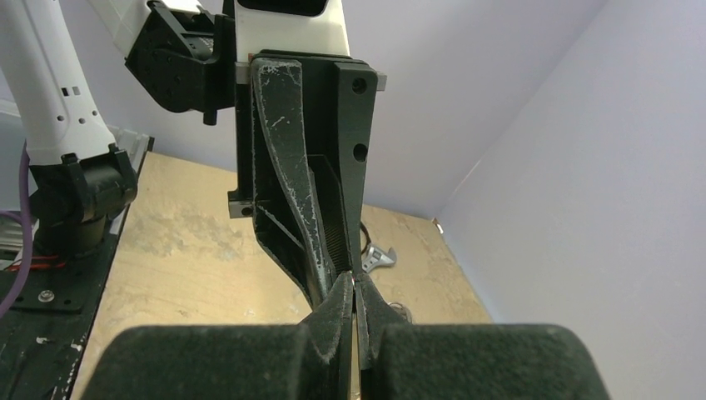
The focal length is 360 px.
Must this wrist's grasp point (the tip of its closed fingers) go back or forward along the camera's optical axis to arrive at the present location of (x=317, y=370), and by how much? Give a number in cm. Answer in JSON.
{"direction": "back", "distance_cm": 10.3}

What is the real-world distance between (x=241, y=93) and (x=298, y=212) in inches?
2.67

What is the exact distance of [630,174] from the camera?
644 mm

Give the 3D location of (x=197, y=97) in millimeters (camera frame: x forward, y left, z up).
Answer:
(257, 116, 77)

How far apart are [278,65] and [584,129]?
0.764 m

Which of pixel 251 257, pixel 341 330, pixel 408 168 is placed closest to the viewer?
pixel 341 330

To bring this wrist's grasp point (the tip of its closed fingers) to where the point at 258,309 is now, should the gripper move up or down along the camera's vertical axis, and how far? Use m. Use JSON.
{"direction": "down", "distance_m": 0.126}

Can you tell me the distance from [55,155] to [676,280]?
33.09 inches

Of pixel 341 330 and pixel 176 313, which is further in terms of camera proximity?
pixel 176 313

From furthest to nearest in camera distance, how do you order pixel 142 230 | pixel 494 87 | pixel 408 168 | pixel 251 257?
pixel 408 168 → pixel 494 87 → pixel 251 257 → pixel 142 230

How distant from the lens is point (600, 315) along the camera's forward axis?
634 mm

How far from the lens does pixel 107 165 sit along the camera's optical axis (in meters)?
0.394

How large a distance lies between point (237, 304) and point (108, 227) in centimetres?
20.9

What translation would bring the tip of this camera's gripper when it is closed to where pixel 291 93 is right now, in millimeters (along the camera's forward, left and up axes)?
(17, 29, 77)

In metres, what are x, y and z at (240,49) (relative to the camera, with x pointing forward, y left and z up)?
(0.175, 0.058, 0.075)

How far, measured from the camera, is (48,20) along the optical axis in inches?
13.16

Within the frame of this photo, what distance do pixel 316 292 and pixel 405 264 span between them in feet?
2.123

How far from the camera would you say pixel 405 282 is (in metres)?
0.742

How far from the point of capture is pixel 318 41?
0.604ft

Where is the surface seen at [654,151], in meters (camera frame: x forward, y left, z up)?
(0.618, -0.511, 0.093)

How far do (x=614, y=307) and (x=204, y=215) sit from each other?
72.3 centimetres

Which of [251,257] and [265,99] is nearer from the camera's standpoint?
[265,99]

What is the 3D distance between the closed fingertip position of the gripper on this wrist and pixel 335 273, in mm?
24

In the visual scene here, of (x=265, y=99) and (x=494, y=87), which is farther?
(x=494, y=87)

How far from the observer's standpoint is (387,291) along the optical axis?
693 mm

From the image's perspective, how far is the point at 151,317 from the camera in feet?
1.451

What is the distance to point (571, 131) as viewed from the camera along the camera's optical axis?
75.7 centimetres
